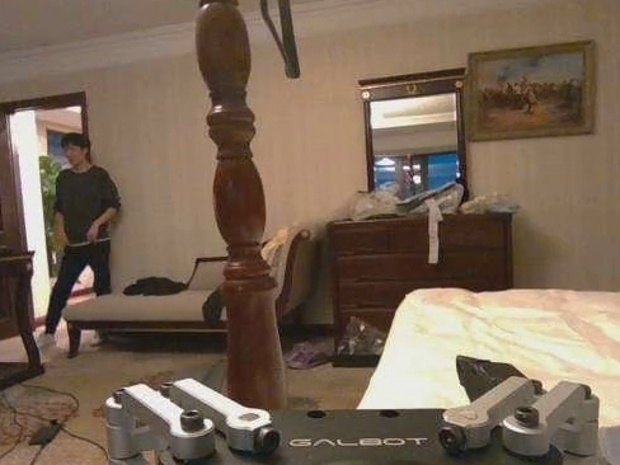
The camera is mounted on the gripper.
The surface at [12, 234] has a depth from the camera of 4.66m.
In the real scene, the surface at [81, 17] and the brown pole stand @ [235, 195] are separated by 3.77m, point to point.
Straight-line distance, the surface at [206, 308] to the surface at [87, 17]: 2.39m.
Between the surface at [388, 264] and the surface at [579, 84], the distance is 1.83m.
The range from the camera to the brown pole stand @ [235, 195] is 0.77m.
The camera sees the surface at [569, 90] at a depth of 3.46m.
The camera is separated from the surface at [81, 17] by 3.81m.
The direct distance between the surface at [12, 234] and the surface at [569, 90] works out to 4.84m.
